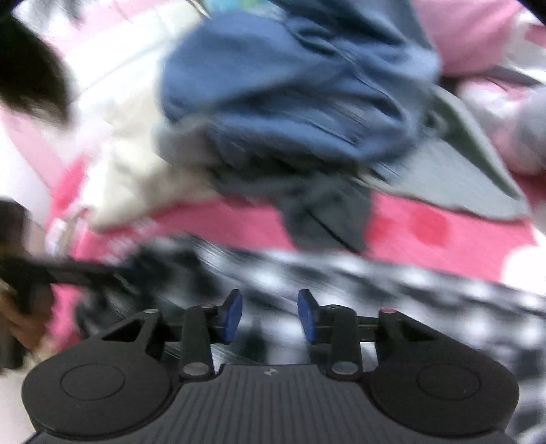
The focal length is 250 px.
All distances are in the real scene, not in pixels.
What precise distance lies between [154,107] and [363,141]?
32.1cm

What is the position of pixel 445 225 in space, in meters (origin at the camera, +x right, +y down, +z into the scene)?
(0.190, -0.011, 0.231)

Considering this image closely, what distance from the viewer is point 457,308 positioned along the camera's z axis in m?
0.172

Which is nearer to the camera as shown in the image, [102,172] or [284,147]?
[284,147]

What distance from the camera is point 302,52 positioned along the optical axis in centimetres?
20.3

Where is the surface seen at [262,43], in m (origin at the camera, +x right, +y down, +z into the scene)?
(-0.010, -0.194, 0.202)

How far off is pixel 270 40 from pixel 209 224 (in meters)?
0.233

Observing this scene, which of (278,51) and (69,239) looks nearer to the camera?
(278,51)

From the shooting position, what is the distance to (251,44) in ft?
0.667

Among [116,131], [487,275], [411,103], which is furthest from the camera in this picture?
[116,131]

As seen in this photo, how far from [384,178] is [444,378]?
276mm

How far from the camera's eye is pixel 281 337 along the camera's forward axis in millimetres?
207

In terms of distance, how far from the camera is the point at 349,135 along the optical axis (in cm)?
25.1

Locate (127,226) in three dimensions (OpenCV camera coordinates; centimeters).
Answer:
(-23.3, -1.4, 35.8)

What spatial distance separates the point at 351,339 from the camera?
6.9 cm

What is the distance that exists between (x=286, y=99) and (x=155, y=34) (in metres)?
0.729

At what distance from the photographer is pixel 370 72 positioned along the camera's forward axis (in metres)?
0.215

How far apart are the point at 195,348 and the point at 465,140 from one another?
0.375 m

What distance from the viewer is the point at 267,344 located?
0.207 meters

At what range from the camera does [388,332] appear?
70mm

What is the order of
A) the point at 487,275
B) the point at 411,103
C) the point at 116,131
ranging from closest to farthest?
the point at 487,275 → the point at 411,103 → the point at 116,131

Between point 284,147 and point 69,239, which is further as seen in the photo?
point 69,239

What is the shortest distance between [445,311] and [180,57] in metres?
0.364
